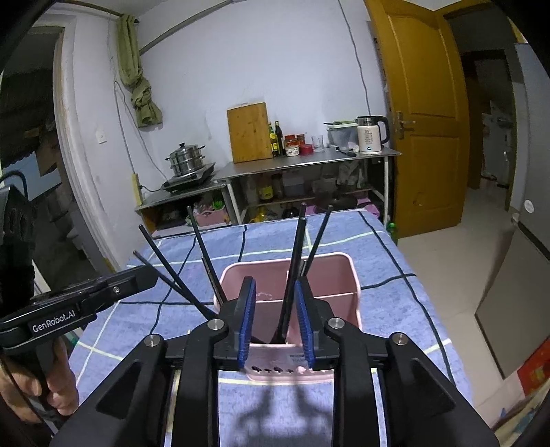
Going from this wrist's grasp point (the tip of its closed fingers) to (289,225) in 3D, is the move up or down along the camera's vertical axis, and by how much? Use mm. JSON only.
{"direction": "up", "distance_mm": 54}

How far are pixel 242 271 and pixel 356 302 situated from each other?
0.139 metres

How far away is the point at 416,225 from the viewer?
1.427 metres

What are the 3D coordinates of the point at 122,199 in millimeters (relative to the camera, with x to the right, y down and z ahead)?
(-1026, -215, 1164)

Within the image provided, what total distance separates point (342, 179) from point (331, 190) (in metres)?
0.117

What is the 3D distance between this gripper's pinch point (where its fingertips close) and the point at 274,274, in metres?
0.127

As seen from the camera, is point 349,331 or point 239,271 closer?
point 349,331

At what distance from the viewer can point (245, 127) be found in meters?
1.438

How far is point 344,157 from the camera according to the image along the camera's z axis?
1.155m

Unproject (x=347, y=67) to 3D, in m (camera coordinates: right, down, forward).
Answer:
(0.564, -1.253, 1.186)

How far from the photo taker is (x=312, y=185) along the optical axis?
156.9cm

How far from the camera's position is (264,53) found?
1.178 m

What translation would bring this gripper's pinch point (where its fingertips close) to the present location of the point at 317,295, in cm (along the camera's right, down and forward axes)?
(5.4, 4.4, 12.7)

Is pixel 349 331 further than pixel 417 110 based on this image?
No

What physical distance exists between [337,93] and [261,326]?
165.6 cm

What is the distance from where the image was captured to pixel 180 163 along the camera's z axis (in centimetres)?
130.9

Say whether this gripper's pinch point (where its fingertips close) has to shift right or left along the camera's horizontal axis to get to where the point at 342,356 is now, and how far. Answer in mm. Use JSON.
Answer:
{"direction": "right", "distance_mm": 23}

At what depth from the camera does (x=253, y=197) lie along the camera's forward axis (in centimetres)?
159.4

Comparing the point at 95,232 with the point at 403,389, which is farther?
the point at 95,232

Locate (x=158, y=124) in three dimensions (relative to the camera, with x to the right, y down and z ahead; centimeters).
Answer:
(-97.5, -90.9, 144.6)

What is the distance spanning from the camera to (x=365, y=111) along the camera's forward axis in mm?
1356

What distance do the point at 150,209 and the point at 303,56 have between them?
1.645 metres

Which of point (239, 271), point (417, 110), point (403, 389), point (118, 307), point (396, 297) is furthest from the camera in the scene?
point (417, 110)

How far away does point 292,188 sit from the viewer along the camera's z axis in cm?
156.7

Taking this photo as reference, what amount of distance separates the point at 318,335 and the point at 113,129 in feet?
5.515

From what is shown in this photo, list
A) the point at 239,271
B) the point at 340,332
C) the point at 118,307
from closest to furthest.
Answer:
the point at 340,332
the point at 239,271
the point at 118,307

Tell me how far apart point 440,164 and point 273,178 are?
1329mm
